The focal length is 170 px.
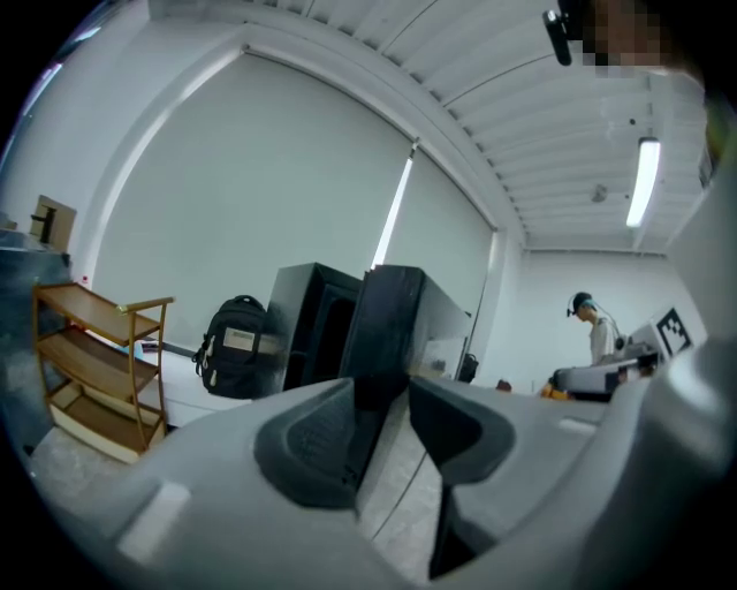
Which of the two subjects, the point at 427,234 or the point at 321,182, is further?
the point at 427,234

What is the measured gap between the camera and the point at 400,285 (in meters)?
0.10

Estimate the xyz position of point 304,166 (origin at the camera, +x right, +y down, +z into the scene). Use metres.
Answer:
(-0.402, -0.747, 0.852)

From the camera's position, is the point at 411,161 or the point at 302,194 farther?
the point at 411,161

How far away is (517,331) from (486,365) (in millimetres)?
987

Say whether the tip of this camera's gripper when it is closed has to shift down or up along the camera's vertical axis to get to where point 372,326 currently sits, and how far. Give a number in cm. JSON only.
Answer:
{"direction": "up", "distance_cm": 3.3}

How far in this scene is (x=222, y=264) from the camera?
2.353 ft

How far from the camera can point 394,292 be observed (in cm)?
10.2

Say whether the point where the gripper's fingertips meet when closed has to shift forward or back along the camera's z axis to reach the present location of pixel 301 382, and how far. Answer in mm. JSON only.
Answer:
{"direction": "forward", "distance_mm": 73}

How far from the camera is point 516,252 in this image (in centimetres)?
218.3

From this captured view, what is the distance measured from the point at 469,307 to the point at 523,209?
1594mm

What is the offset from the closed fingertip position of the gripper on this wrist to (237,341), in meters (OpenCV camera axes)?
(-0.596, 0.158, 0.522)

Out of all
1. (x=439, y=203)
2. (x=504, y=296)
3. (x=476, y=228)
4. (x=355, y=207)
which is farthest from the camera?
(x=504, y=296)

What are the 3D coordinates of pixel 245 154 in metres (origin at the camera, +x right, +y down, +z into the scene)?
(-0.688, -0.751, 0.667)

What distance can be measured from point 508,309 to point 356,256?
233.6cm

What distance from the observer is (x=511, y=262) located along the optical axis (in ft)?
6.80

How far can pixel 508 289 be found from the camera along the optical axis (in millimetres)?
2055

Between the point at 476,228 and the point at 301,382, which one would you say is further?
the point at 476,228

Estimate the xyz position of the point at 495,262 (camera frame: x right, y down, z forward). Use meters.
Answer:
(1.610, -0.409, 1.989)

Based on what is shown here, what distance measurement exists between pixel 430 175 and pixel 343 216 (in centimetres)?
95.6

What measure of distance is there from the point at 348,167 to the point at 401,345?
1250 mm

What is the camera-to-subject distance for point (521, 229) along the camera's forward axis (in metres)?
2.06

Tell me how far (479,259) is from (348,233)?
5.512ft

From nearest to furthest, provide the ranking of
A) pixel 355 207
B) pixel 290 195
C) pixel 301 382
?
pixel 301 382 → pixel 290 195 → pixel 355 207

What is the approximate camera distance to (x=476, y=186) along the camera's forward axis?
59.86 inches

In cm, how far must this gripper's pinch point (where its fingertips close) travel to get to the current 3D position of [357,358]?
2.3

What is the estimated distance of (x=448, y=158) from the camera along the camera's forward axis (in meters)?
1.30
